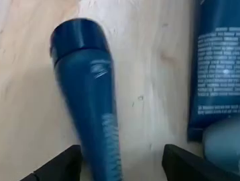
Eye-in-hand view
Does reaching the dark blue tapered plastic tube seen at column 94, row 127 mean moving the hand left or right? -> left
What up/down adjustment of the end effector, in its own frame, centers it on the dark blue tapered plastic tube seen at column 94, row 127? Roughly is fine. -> up: 2cm
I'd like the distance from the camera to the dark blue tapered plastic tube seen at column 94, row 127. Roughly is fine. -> approximately 8cm
